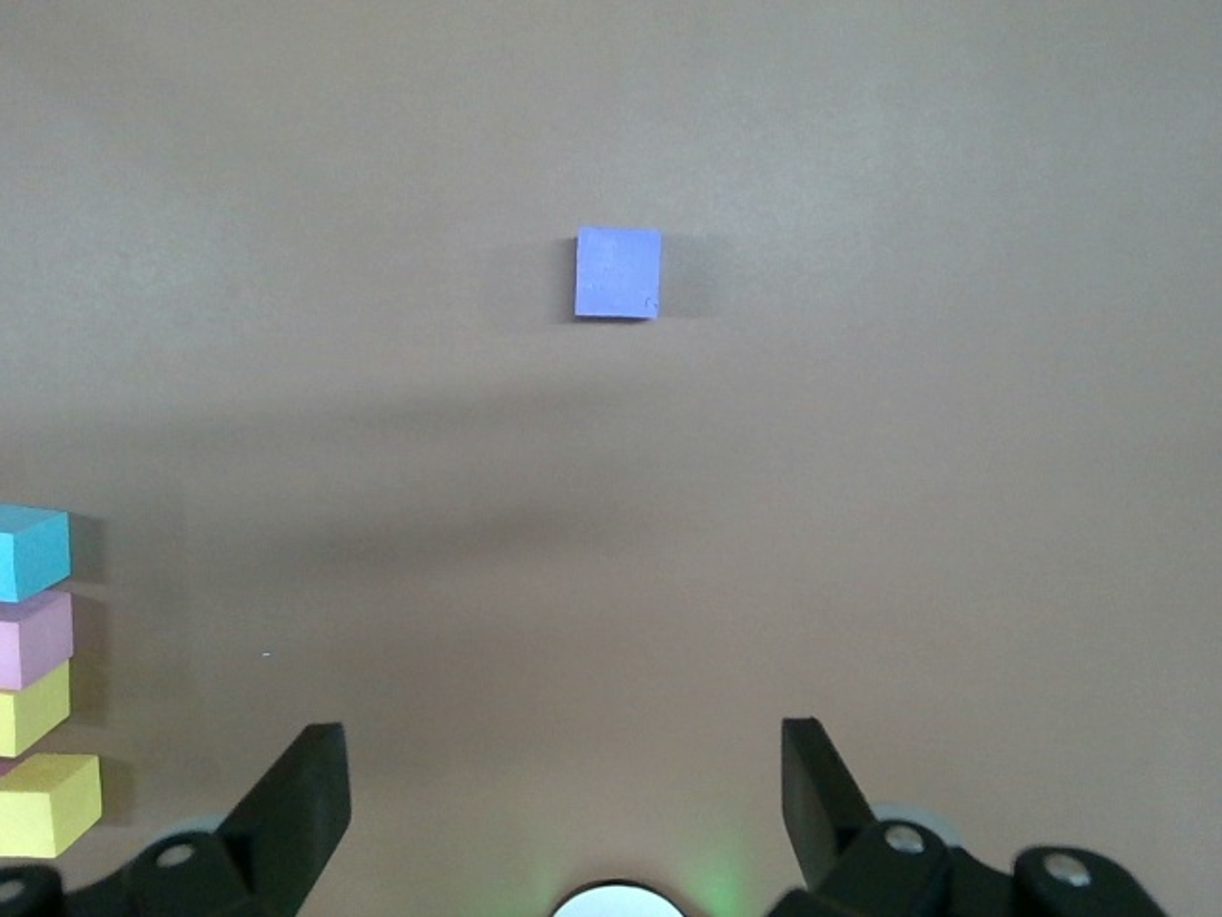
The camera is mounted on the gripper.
Split the photo with one vertical cut so the purple cube located at (617,258) and the yellow block located at (52,791) land in different parts: is the yellow block located at (52,791) in the left or right part?
left
Was the camera aimed too far left to have the yellow block located at (52,791) centred?
no
Which direction, left or right, would a camera pan that heads away from the pink block located at (35,625)?
right
For a person facing the camera, which one is on their right, the pink block located at (35,625) or the purple cube located at (617,258)?
the pink block
